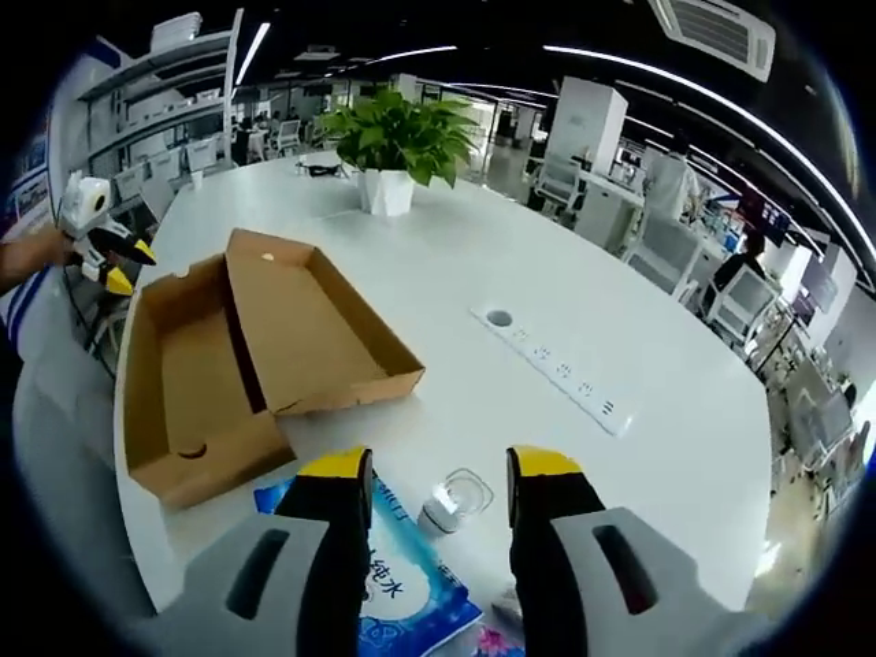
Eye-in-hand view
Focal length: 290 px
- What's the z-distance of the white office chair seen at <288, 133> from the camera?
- Depth: 3965 mm.
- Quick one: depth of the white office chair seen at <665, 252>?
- The camera is 1343 mm from the white office chair seen at <665, 252>.
